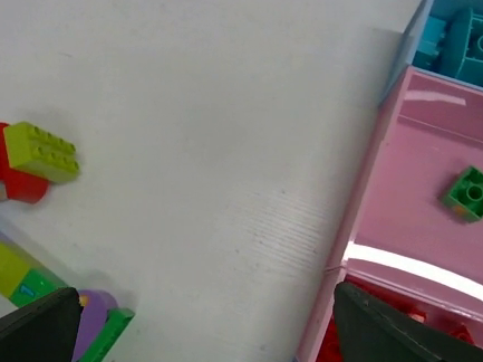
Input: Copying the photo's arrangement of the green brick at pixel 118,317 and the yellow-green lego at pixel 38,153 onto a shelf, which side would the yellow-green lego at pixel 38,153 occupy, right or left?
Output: left
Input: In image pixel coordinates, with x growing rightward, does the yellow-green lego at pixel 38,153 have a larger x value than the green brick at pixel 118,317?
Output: no
